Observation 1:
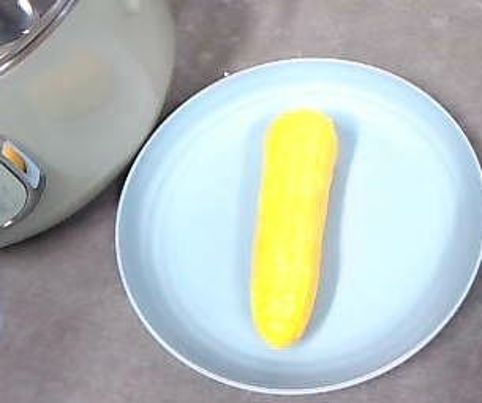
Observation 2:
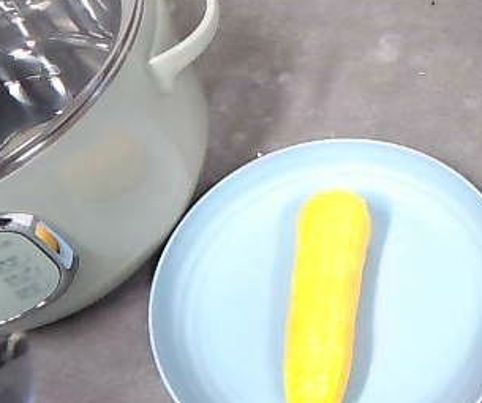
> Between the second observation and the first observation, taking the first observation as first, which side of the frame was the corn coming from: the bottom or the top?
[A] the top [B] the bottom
A
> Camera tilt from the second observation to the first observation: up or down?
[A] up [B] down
B
